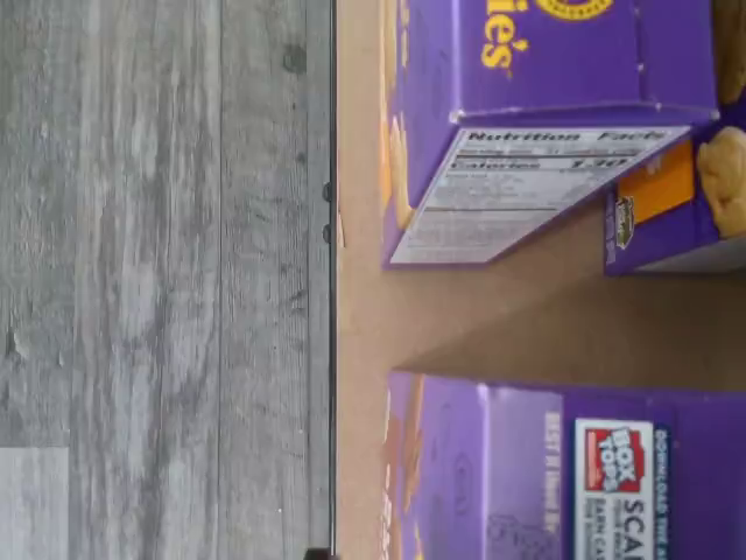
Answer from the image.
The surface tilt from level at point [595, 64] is 1°.
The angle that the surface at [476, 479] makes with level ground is 85°.
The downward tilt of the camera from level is 83°.
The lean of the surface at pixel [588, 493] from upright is 89°.
